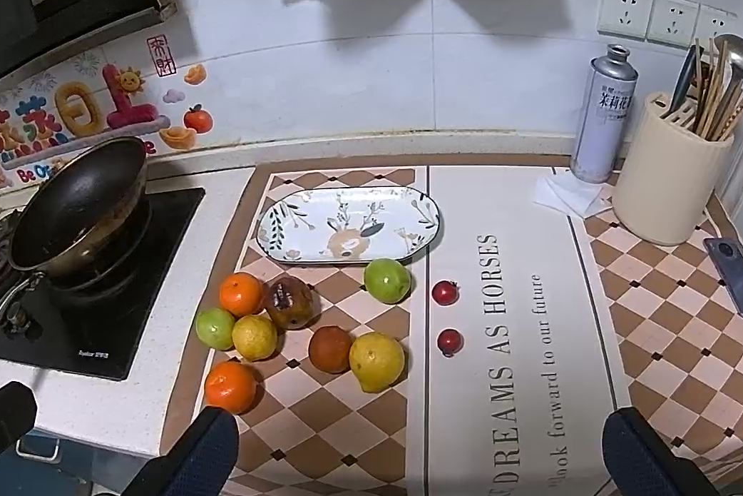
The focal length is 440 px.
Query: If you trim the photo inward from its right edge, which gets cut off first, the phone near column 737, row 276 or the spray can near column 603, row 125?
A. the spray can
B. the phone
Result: B. the phone
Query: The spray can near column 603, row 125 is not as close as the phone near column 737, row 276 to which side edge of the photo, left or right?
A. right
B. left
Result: A. right
